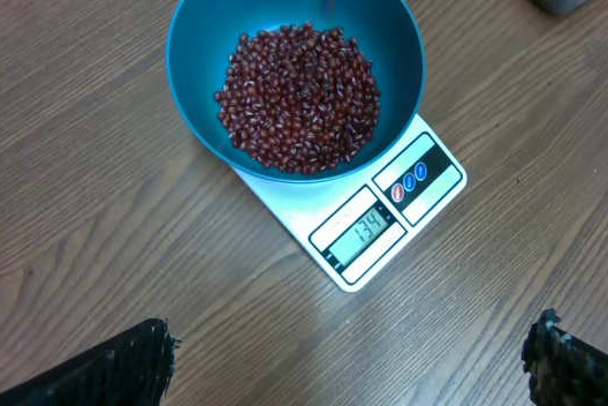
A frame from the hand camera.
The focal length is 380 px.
lateral/vertical alignment correction for the blue bowl at (198, 58)
Options: left by 11.1 centimeters, then down by 5.2 centimeters | right by 11.1 centimeters, then down by 5.2 centimeters | right by 11.1 centimeters, then up by 5.2 centimeters | left by 11.1 centimeters, then up by 5.2 centimeters
Answer: left by 11.1 centimeters, then up by 5.2 centimeters
if the hand moves 10 centimeters straight ahead, does it still fall short of the scale at (287, 213)
Options: Yes | No
Answer: Yes
Hey, is the hand aimed at the scale at (287, 213) to within about 3.6 centimeters?
Options: Yes | No
Answer: No
